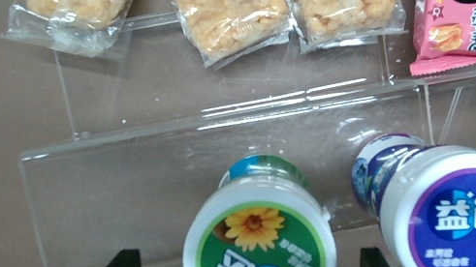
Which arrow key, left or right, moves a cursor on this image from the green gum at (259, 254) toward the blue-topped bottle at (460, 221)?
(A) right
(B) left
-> A
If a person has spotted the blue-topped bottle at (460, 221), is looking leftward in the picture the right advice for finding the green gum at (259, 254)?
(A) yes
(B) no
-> A
